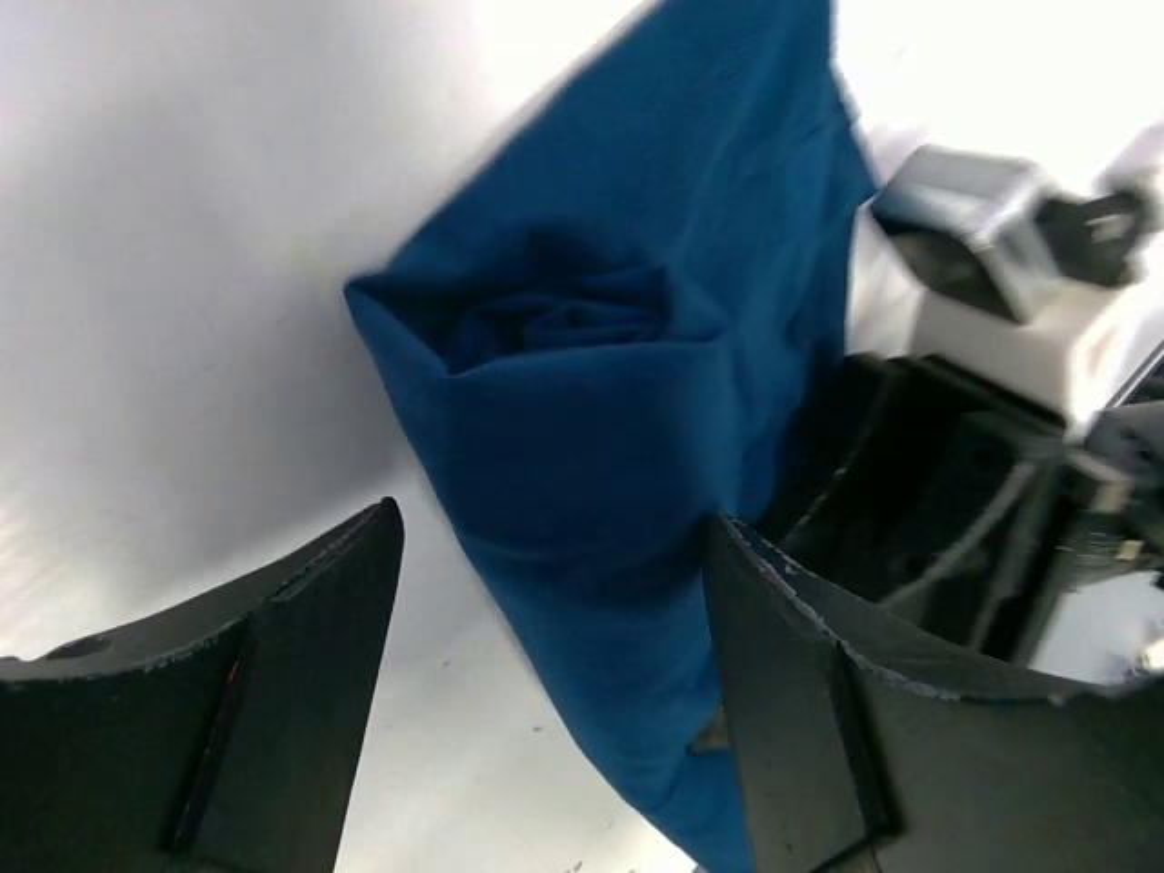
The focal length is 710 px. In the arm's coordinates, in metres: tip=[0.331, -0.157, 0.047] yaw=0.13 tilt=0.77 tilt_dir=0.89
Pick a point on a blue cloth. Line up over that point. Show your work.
Blue cloth: pixel (601, 335)
Going straight down, the gripper lands at: (551, 525)
Error right in the picture ≈ 0.011 m
Error up in the picture ≈ 0.040 m
Picture right, in the arm's axes = (cos(yaw), sin(yaw)) = (cos(0.13), sin(0.13)) = (0.992, 0.130)
Picture up, in the arm's axes = (-sin(yaw), cos(yaw)) = (-0.130, 0.992)
Move = error right × picture right + error up × picture up = 0.011 × (0.992, 0.130) + 0.040 × (-0.130, 0.992) = (0.006, 0.041) m
Goal = tip + move = (0.331, -0.157) + (0.006, 0.041) = (0.337, -0.116) m
Length of the move = √(0.006² + 0.041²) = 0.041 m
Lined up before moving (within 0.02 m)? 0.041 ≥ 0.02, so no
